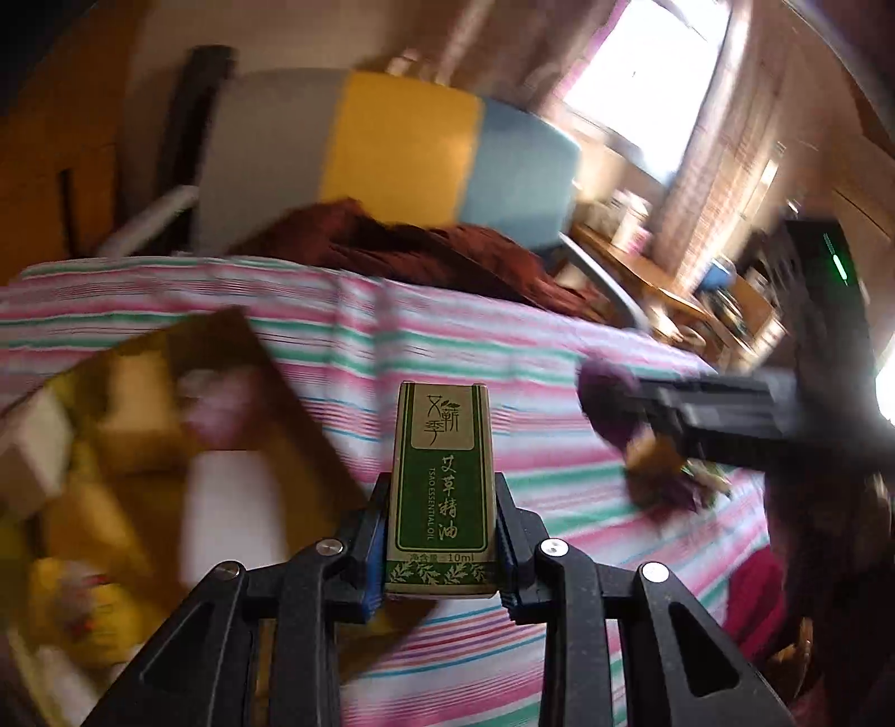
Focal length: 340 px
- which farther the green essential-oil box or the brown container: The brown container
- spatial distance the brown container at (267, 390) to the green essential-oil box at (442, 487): 8 in
